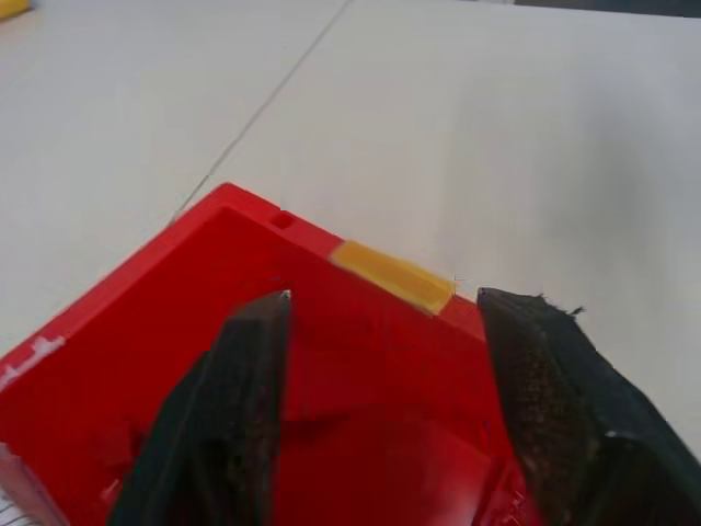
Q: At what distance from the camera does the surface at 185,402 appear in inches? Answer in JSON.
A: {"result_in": 2.5}
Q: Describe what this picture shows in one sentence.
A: Two dark gripper fingers reach over a red plastic bin with a yellow rectangular piece on its rim, on a pale surface with a thin seam.
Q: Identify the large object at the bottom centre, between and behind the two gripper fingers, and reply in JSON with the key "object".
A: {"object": "red plastic bin"}
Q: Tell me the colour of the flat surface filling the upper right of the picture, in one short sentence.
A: The surface is off-white.
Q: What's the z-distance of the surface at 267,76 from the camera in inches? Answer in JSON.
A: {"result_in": 14.3}
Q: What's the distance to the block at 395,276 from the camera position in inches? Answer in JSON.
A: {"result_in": 5.0}
